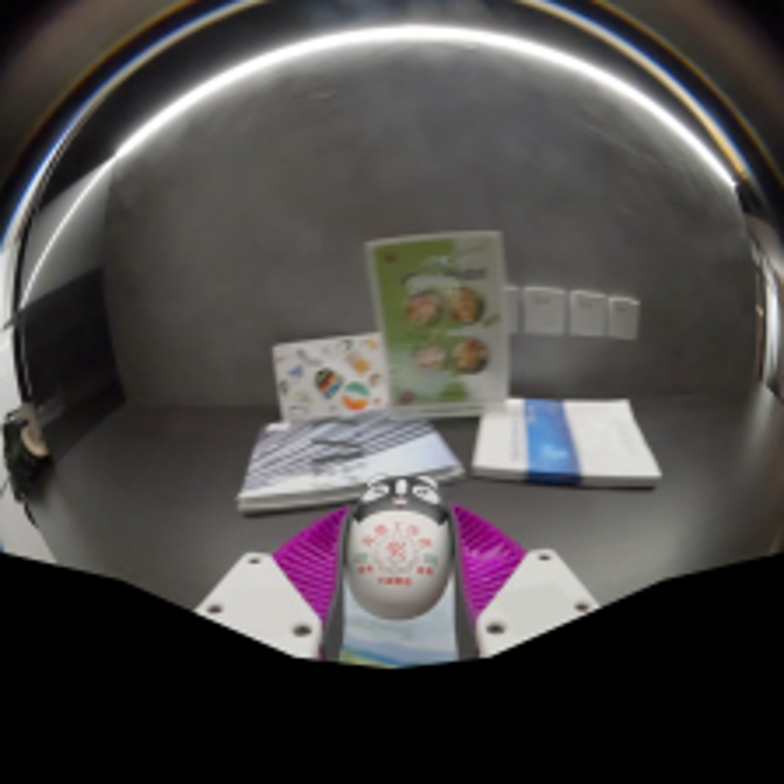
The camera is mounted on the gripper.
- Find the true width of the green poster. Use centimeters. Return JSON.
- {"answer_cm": 21.5}
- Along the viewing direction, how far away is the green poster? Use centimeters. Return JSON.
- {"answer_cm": 47.0}
